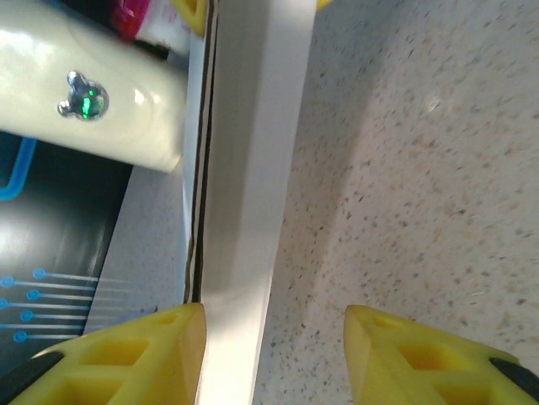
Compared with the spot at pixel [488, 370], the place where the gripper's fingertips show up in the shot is higher.
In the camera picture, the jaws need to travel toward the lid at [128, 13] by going up.
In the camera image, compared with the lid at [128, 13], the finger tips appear lower.
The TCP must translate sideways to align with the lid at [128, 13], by 15.1 cm to the left.
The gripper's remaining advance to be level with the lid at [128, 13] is 31.2 cm.
